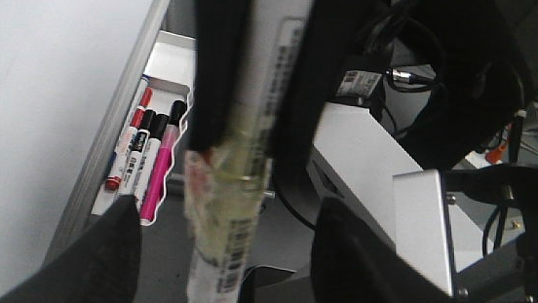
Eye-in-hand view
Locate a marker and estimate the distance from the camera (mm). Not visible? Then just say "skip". column 245, row 202, 109 millimetres
